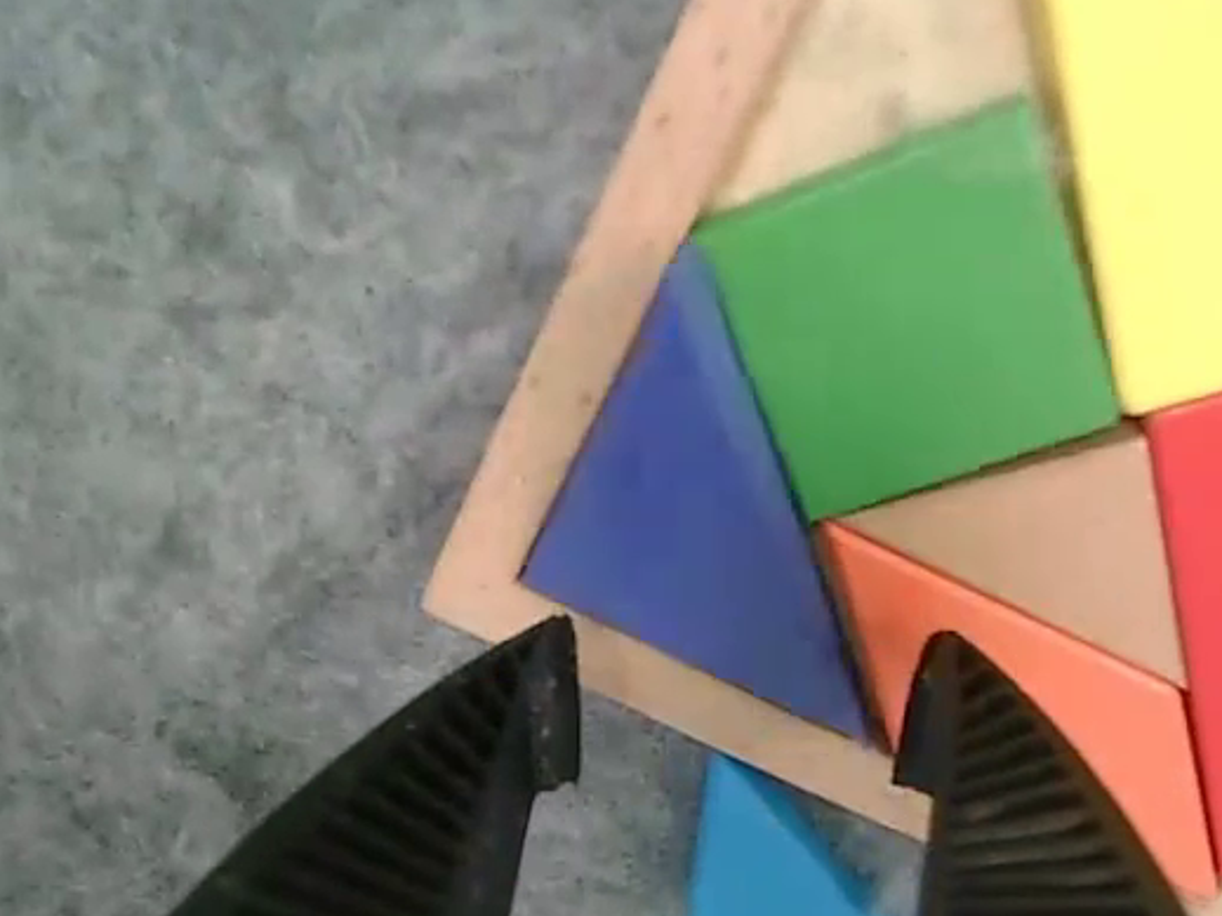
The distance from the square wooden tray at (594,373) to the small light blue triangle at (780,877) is 8 centimeters.
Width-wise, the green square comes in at 4 centimeters.
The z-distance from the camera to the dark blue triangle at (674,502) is 13 centimeters.
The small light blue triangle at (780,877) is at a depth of 16 centimeters.
